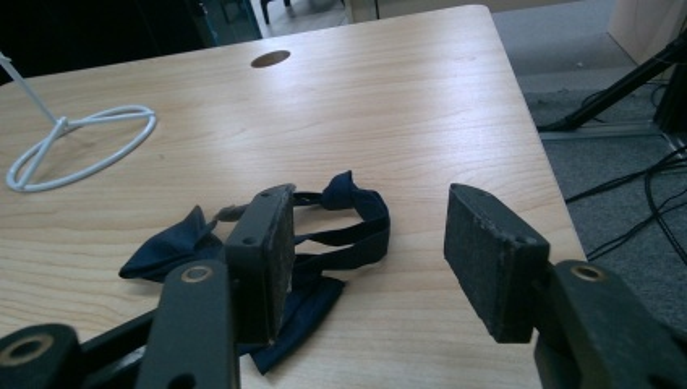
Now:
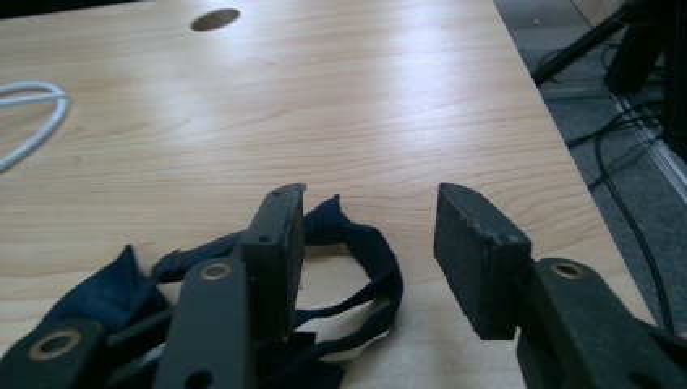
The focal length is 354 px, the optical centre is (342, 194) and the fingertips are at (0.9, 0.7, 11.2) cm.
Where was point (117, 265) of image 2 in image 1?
[188, 218]
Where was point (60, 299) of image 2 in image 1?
[143, 243]
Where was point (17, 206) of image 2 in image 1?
[118, 187]
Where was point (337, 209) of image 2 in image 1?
[350, 181]
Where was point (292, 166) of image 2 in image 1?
[320, 159]
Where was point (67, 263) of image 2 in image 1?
[152, 222]
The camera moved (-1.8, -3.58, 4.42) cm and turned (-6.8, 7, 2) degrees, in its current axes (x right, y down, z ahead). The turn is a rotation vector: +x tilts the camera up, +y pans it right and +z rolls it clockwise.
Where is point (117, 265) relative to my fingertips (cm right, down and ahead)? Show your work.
Match in image 1: (188, 218)
Lens distortion: small
Without the rotation = (188, 218) rotated by (6.8, -7, -2) degrees = (134, 183)
Shift in y = 183 - 265 = -82 px
Pixels from centre = 183 - 194 = -11 px
Depth = (focal length * move down - pixels from centre * move ahead) / shift = (354 * (-3.58) - (-11) * 4.42) / (-82) = (-1267.32 - (-48.62)) / (-82) = -1218.7 / (-82) = 14.9 cm
Right of the camera = (x - centre x) * depth / focal length = (117 - 342) * 14.9 / 354 = -9.5 cm
Down from the camera = (y - centre y) * depth / focal length = (265 - 194) * 14.9 / 354 = 3.0 cm
Offset = (right, down, depth) - fingertips = (-9.5, 3.0, 14.9) - (0.9, 0.7, 11.2) = (-10.4, 2.3, 3.7) cm
Would the fingertips close on that exact spot? no
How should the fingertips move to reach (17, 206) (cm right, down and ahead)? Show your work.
Match in image 1: (118, 187)
Lens distortion: small
Without the rotation = (118, 187) rotated by (6.8, -7, -2) degrees = (49, 151)
Shift in y = 151 - 206 = -55 px
Pixels from centre = 151 - 194 = -43 px
Depth = (focal length * move down - pixels from centre * move ahead) / shift = (354 * (-3.58) - (-43) * 4.42) / (-55) = (-1267.32 - (-190.06)) / (-55) = -1077.26 / (-55) = 19.6 cm
Right of the camera ~ -18.2 cm
Down from the camera ~ 0.7 cm
Offset = (right, down, depth) - fingertips = (-18.2, 0.7, 19.6) - (0.9, 0.7, 11.2) = (-19.1, 0.0, 8.4) cm
Would the fingertips close on that exact spot? no
